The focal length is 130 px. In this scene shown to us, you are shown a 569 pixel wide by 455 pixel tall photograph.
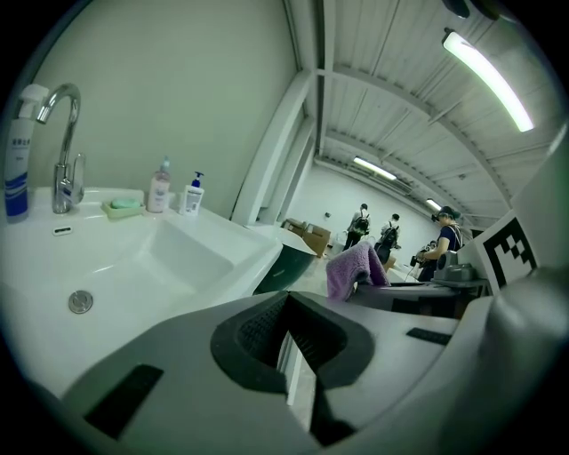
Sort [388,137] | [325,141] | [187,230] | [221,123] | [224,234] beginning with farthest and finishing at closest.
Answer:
1. [325,141]
2. [388,137]
3. [221,123]
4. [224,234]
5. [187,230]

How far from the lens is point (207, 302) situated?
0.150 m

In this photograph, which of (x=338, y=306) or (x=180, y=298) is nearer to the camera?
(x=338, y=306)

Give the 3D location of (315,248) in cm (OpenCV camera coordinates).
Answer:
(64.5, 51.0, 296.3)

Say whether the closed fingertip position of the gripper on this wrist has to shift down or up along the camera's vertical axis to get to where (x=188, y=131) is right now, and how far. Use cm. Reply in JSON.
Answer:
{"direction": "up", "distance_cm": 54.2}

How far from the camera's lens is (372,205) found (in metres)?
3.866

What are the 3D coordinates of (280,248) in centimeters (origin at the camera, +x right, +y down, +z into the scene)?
(-2.1, 7.6, 44.6)

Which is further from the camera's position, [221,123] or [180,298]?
[221,123]

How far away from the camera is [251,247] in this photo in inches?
15.76

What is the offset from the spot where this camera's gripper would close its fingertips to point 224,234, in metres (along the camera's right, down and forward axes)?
(-0.212, -0.026, 0.306)

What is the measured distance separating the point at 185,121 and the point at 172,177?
298 mm

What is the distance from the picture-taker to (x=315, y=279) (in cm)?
195.0

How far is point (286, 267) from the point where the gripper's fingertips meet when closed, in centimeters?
102.0

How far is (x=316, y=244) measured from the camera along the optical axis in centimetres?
294.5

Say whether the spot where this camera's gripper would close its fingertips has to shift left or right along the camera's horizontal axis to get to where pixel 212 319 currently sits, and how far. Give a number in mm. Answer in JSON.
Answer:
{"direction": "left", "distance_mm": 48}

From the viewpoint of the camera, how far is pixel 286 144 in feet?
6.339

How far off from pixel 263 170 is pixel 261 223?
1.238 metres

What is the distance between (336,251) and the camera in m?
3.970

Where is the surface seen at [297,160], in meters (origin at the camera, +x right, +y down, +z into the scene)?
(0.188, -1.146, 2.197)

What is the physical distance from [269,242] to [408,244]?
17.951 ft

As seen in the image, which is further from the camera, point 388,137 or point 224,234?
point 388,137

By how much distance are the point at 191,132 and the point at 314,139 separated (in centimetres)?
306.4

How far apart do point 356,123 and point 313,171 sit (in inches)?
81.84

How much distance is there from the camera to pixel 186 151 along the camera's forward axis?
1.870 ft

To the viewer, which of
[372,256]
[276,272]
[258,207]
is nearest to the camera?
[372,256]

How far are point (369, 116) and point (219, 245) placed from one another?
9.481ft

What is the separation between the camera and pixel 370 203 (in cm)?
387.5
